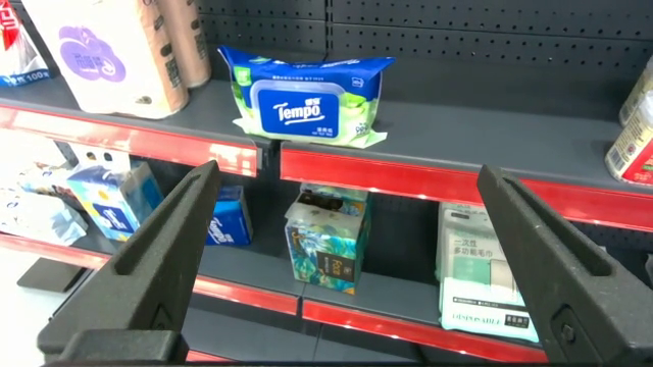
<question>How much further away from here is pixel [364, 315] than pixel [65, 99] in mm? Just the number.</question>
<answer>157</answer>
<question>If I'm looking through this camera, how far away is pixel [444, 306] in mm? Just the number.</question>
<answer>642</answer>
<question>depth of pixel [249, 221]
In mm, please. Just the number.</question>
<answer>821</answer>
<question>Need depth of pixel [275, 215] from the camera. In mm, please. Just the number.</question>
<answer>885</answer>
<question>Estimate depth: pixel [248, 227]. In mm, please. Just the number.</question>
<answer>792</answer>
